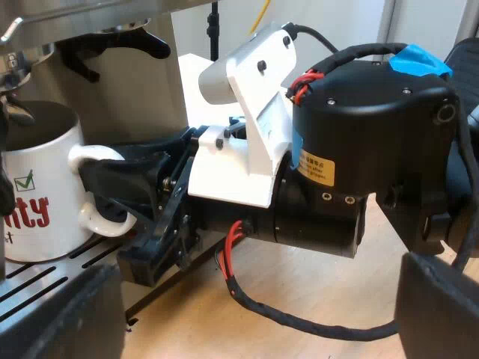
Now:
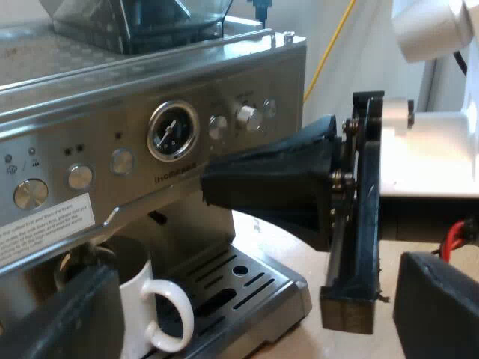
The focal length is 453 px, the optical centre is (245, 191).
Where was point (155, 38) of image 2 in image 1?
out of view
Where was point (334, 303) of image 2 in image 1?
moved
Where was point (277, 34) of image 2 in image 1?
out of view
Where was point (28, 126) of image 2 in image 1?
out of view
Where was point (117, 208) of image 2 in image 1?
[20, 19]
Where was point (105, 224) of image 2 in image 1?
[3, 39]
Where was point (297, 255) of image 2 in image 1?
hidden
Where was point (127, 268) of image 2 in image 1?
[49, 133]
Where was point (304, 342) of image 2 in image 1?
hidden
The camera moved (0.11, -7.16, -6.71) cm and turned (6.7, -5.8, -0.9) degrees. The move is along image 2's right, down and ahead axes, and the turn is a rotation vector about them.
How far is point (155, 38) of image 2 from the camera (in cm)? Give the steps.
In image 1: out of view, so can't triangulate
Estimated depth ≈ 36.3 cm
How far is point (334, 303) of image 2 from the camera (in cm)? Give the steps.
In image 1: it moved, so can't triangulate
Estimated depth ≈ 16.2 cm
